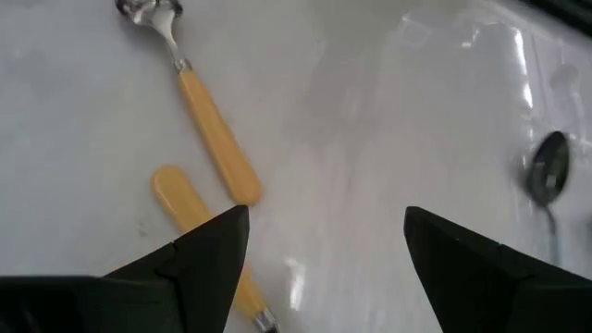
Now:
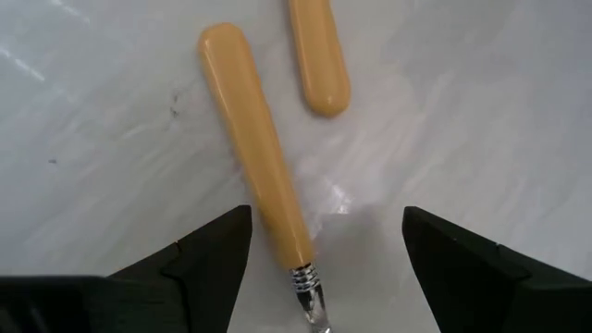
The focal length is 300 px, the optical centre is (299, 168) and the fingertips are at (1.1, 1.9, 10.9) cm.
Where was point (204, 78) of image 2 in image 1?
[159, 203]
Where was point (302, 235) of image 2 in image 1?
[255, 292]
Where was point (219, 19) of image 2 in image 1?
[161, 164]
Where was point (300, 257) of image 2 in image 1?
[257, 307]
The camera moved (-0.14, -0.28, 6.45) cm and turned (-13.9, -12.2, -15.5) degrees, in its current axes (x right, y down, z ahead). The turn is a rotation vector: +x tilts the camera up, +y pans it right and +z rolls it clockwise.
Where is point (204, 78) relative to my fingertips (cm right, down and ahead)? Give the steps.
Match in image 1: (159, 203)
Lens distortion: small
Without the rotation = (159, 203) rotated by (13.9, 12.2, 15.5) degrees = (235, 102)
Shift in x = 235 − 204 = 31 px
Pixels from centre = 235 − 299 = -64 px
Depth = (focal length × move right − pixels from centre × move ahead) / shift = (300 × (-0.14) − (-64) × 6.45) / 31 = (-42 − (-412.8)) / 31 = 370.8 / 31 = 12.0 cm
Right of the camera = (x − centre x) × depth / focal length = (204 − 299) × 12.0 / 300 = -3.8 cm
Down from the camera = (y − centre y) × depth / focal length = (78 − 168) × 12.0 / 300 = -3.6 cm
Offset = (right, down, depth) − fingertips = (-3.8, -3.6, 12.0) − (1.1, 1.9, 10.9) = (-4.9, -5.5, 1.1) cm
Between the fingers? no
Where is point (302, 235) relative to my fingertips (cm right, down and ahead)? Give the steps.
Match in image 1: (255, 292)
Lens distortion: small
Without the rotation = (255, 292) rotated by (13.9, 12.2, 15.5) degrees = (300, 206)
Shift in y = 206 − 235 = -29 px
Pixels from centre = 206 − 168 = 38 px
Depth = (focal length × move down − pixels from centre × move ahead) / shift = (300 × (-0.28) − 38 × 6.45) / (-29) = (-84 − 245.1) / (-29) = -329.1 / (-29) = 11.3 cm
Right of the camera = (x − centre x) × depth / focal length = (302 − 299) × 11.3 / 300 = 0.1 cm
Down from the camera = (y − centre y) × depth / focal length = (235 − 168) × 11.3 / 300 = 2.5 cm
Offset = (right, down, depth) − fingertips = (0.1, 2.5, 11.3) − (1.1, 1.9, 10.9) = (-1.0, 0.6, 0.4) cm
Between the fingers? yes
